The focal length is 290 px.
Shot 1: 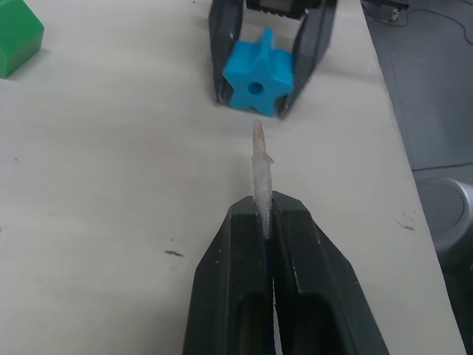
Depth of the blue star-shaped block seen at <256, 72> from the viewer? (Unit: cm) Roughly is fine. 13
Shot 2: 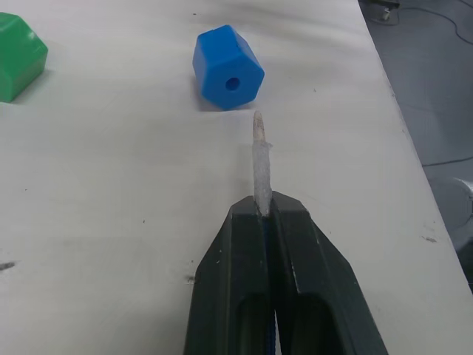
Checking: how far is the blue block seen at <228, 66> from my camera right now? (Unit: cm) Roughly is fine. 13
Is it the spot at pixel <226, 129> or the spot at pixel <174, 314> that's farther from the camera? spot at pixel <226, 129>
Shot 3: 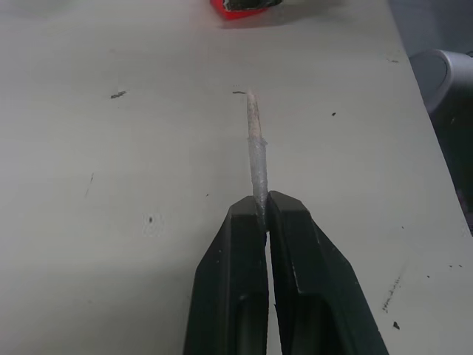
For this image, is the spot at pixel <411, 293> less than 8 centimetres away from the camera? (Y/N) N
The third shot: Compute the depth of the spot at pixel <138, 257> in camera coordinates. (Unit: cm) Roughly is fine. 11
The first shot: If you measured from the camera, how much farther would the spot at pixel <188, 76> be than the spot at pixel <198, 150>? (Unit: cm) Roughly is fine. 3
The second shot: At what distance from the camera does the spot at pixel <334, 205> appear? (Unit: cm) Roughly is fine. 12
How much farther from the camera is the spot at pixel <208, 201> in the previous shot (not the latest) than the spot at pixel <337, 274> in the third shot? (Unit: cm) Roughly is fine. 5
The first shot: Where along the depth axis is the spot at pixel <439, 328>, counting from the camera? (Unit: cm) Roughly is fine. 10
